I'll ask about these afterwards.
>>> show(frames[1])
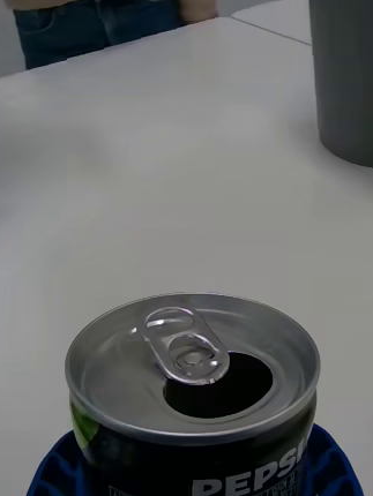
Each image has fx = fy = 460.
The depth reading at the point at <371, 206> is 35.8cm.
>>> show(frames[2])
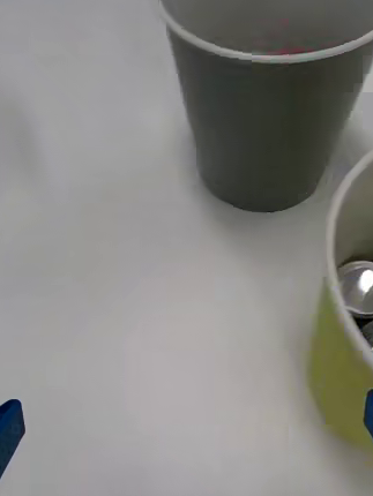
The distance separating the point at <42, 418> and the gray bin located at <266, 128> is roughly 34.5cm.
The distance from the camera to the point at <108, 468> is 40.5cm.
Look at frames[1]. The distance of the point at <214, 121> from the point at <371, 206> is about 23.4cm.
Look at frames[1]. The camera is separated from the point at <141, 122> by 55.6cm.
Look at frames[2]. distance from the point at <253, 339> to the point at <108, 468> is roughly 18.7cm
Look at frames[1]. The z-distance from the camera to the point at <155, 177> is 44.4cm.
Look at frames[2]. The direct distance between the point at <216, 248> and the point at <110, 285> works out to 12.6cm.
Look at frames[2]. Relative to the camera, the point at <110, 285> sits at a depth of 50.3cm.
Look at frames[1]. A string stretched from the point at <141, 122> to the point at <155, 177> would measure 14.1cm.
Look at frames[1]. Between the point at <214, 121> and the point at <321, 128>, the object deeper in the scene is the point at <214, 121>.
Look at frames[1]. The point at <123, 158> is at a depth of 48.6cm.
